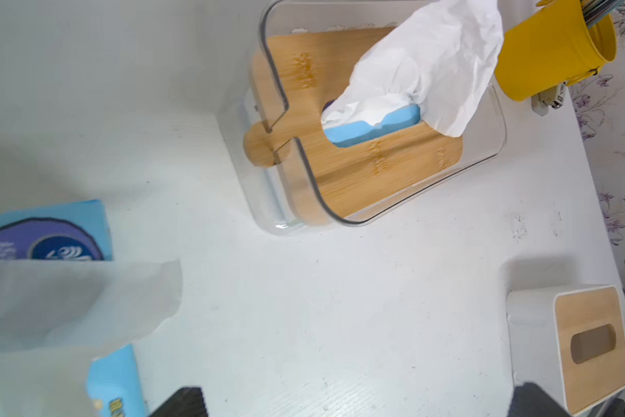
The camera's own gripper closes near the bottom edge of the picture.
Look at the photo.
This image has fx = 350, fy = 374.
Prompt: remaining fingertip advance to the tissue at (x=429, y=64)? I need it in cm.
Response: roughly 19.8 cm

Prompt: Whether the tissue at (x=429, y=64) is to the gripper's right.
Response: yes

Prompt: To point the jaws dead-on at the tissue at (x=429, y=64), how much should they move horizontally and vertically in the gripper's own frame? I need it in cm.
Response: right 5.0 cm and up 6.1 cm

